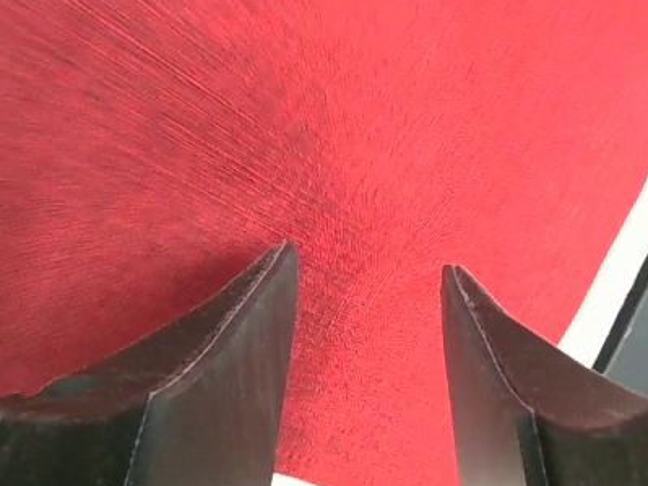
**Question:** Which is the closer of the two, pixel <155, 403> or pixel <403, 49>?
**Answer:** pixel <155, 403>

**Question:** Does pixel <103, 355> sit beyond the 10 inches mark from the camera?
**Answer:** no

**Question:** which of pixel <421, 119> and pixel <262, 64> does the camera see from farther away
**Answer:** pixel <421, 119>

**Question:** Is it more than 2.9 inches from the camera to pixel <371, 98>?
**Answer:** yes

